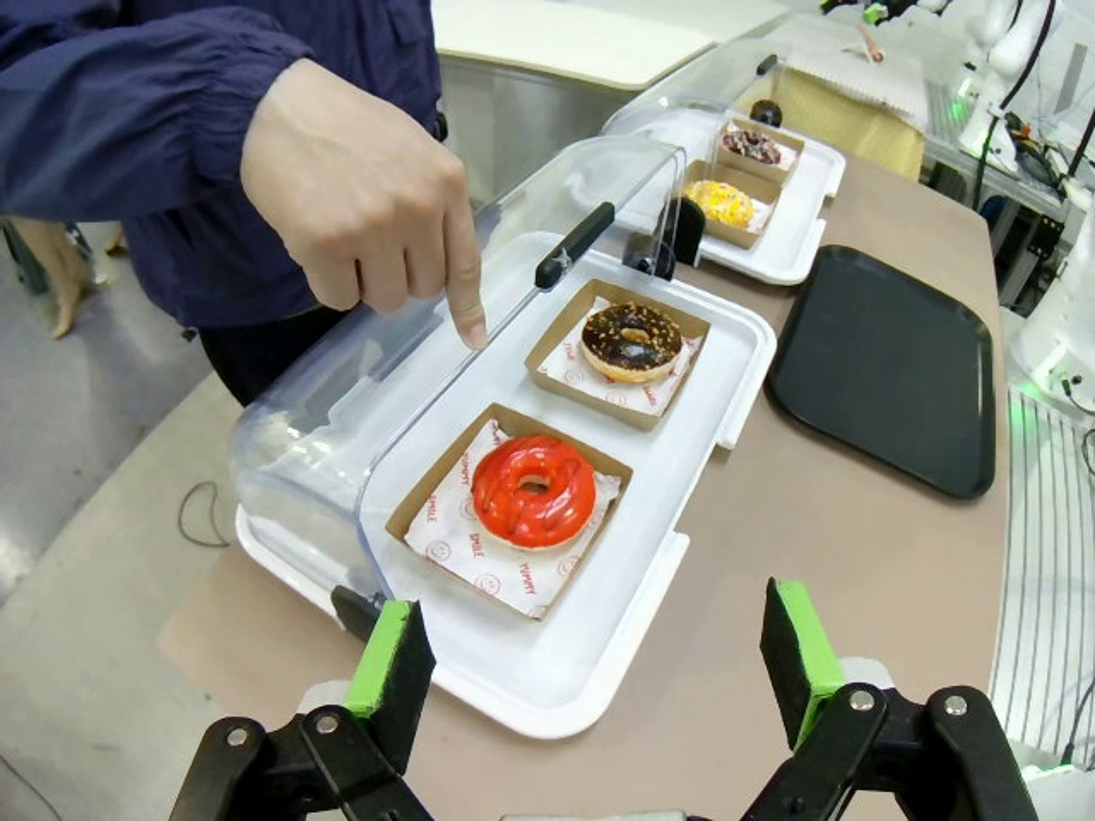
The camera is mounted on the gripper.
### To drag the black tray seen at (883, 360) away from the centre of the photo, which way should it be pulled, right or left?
Right

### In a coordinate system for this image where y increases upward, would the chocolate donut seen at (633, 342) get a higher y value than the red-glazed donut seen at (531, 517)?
Yes

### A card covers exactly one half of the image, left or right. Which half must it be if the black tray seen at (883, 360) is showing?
Left

